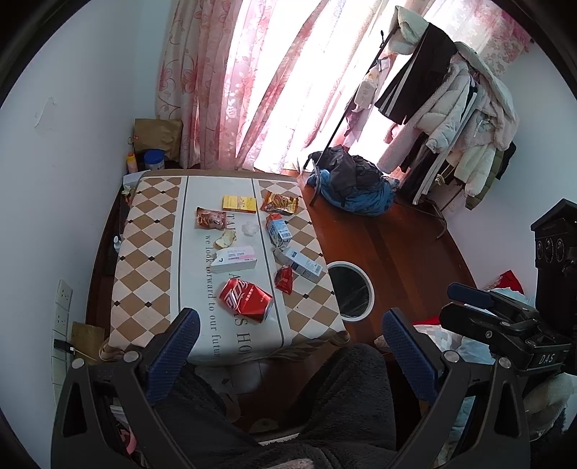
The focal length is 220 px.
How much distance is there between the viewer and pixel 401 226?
1645mm

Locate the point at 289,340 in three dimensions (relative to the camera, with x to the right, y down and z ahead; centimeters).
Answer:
(-0.3, 21.5, 46.9)

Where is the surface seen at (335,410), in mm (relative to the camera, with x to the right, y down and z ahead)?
(92, 336, 352)

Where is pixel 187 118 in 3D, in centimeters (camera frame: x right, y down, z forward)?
(-56.0, -68.8, 97.1)

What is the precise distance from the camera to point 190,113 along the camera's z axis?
0.953 meters

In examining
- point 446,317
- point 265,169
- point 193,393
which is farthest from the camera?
point 265,169

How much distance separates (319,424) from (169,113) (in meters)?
1.520

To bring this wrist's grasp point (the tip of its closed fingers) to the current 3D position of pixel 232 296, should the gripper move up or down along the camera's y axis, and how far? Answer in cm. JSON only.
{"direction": "down", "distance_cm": 6.9}

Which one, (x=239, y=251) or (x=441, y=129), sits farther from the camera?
(x=441, y=129)

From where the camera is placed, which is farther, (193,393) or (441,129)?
(441,129)

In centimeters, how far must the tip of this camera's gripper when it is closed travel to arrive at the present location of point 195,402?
34.3

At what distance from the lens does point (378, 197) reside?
136.9 cm

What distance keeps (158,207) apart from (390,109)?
120.6cm

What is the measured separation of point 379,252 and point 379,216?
384mm

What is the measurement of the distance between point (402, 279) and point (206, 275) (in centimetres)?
124.3

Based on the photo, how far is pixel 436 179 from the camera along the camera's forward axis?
4.456 feet

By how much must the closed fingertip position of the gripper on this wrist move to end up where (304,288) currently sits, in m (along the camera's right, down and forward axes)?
(0.036, 0.075, 0.426)

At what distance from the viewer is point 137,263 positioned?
44.4 centimetres

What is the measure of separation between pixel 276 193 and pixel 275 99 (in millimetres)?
661

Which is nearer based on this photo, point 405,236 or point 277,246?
point 277,246

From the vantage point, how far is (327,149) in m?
1.408

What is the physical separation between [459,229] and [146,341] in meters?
2.379

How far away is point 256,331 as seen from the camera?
45.6cm

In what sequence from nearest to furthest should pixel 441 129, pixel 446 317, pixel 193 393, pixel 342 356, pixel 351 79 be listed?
pixel 446 317 → pixel 193 393 → pixel 342 356 → pixel 441 129 → pixel 351 79

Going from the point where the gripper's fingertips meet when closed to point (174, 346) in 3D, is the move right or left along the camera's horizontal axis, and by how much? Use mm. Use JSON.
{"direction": "left", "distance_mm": 50}

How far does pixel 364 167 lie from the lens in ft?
4.329

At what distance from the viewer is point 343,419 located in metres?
0.315
